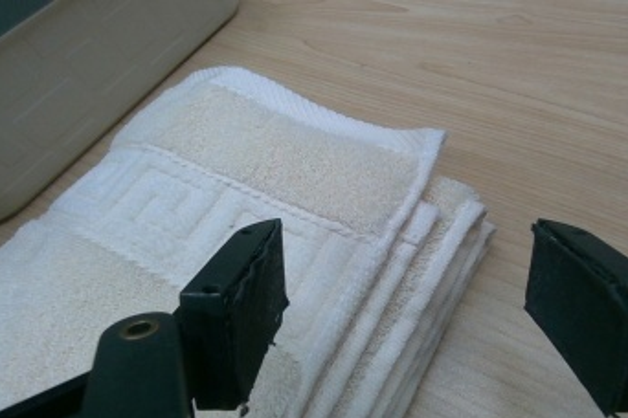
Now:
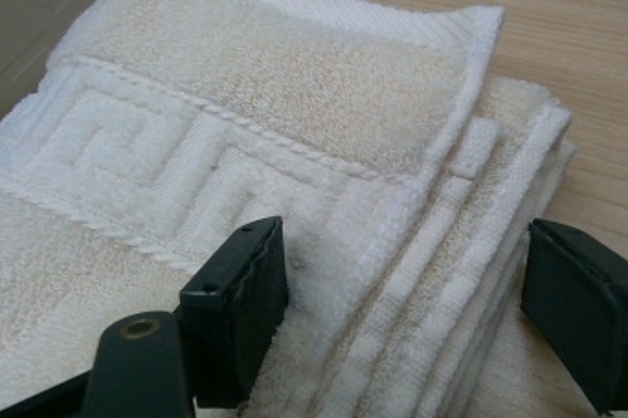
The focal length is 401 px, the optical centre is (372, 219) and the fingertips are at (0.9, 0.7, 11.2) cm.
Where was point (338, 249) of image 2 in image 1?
[322, 287]
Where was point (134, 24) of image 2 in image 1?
[188, 125]
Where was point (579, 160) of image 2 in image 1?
[504, 233]
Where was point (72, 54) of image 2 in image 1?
[141, 142]
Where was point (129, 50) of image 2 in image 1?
[182, 143]
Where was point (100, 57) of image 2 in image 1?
[162, 147]
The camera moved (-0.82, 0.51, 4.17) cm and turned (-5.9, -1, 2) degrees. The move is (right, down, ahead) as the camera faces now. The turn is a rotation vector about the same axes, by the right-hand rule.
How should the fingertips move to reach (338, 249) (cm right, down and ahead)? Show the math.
Match in image 1: (322, 287)
Lens distortion: small
Without the rotation = (322, 287) rotated by (5.9, 1, -2) degrees = (331, 247)
Shift in x = 331 - 338 = -7 px, too small to triangulate
Depth ≈ 8.7 cm
Right of the camera = (x - centre x) * depth / focal length = (338 - 372) * 8.7 / 401 = -0.7 cm
Down from the camera = (y - centre y) * depth / focal length = (249 - 219) * 8.7 / 401 = 0.7 cm
From the fingertips = (right, down, depth) - fingertips = (-0.7, 0.7, 8.7) - (0.9, 0.7, 11.2) = (-1.6, 0.0, -2.5) cm
Between the fingers? yes
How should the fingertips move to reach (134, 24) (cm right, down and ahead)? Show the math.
Match in image 1: (188, 125)
Lens distortion: small
Without the rotation = (188, 125) rotated by (5.9, 1, -2) degrees = (187, 88)
Shift in y = 88 - 24 = 64 px
Pixels from centre = 88 - 219 = -131 px
Depth = (focal length * move down - pixels from centre * move ahead) / shift = (401 * 0.51 - (-131) * 4.17) / 64 = (204.51 - (-546.27)) / 64 = 750.78 / 64 = 11.7 cm
Right of the camera = (x - centre x) * depth / focal length = (134 - 372) * 11.7 / 401 = -6.9 cm
Down from the camera = (y - centre y) * depth / focal length = (24 - 219) * 11.7 / 401 = -5.7 cm
From the fingertips = (right, down, depth) - fingertips = (-6.9, -5.7, 11.7) - (0.9, 0.7, 11.2) = (-7.8, -6.4, 0.5) cm
Between the fingers? no
